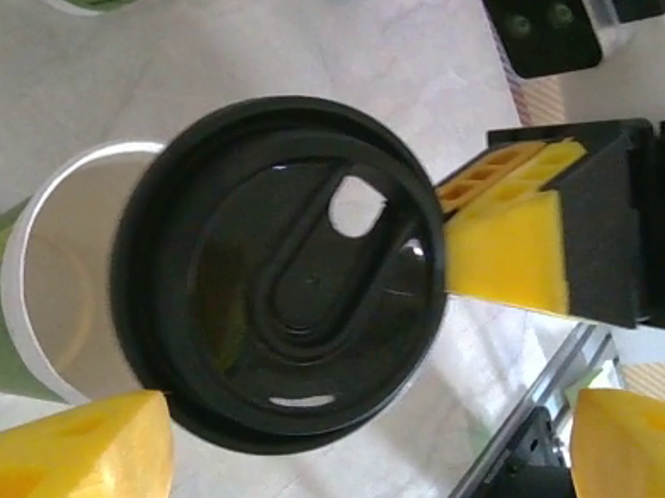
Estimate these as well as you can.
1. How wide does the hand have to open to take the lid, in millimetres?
79 mm
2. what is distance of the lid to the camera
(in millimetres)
153 mm
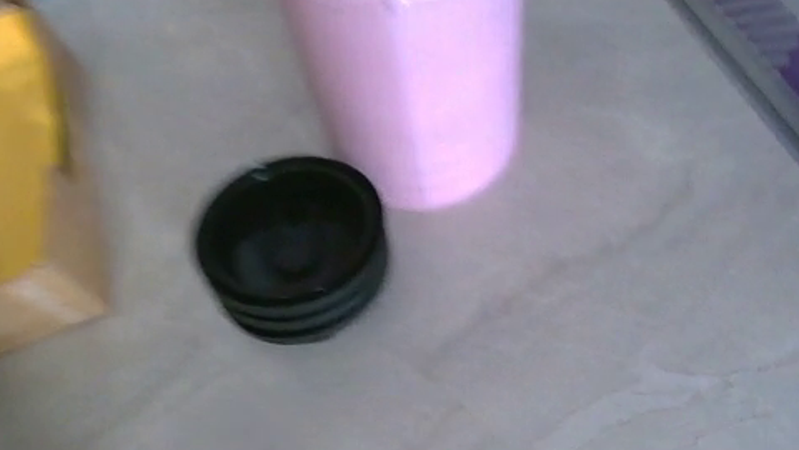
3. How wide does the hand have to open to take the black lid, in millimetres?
85 mm
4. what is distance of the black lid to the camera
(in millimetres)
314 mm
